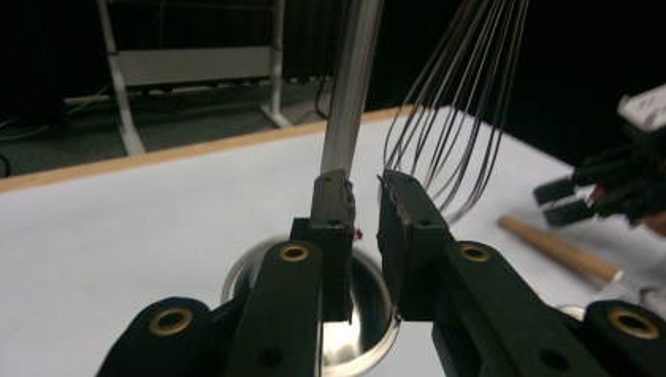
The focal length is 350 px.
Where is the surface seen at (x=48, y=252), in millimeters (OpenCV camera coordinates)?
(-238, 54, 284)

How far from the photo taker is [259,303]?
5.7cm

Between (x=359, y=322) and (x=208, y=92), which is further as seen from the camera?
(x=208, y=92)

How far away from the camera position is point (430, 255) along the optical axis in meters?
0.076

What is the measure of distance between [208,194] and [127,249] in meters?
0.101

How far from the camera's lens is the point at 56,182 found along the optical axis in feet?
1.184

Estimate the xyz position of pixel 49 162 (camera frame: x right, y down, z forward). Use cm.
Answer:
(-116.3, -10.7, 139.9)

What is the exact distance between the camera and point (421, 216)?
0.260ft

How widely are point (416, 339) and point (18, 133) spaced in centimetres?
197.8

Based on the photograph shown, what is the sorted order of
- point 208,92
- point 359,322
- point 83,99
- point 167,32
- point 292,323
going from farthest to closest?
point 208,92 > point 83,99 > point 167,32 > point 359,322 > point 292,323

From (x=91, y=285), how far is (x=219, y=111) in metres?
1.853

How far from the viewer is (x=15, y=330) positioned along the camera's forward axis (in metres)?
0.231

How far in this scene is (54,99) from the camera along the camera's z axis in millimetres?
1343

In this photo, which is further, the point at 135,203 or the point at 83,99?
the point at 83,99

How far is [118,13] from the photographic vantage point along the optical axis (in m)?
1.493

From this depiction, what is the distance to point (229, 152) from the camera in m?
0.454

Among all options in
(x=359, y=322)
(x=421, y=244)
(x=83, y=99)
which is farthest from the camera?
(x=83, y=99)

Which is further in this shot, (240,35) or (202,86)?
(202,86)

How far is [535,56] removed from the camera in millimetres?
1184

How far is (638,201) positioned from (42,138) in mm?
2008

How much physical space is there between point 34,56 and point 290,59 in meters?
1.409

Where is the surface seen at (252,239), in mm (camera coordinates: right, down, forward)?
(-77, 50, 331)

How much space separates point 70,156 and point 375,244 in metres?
1.612
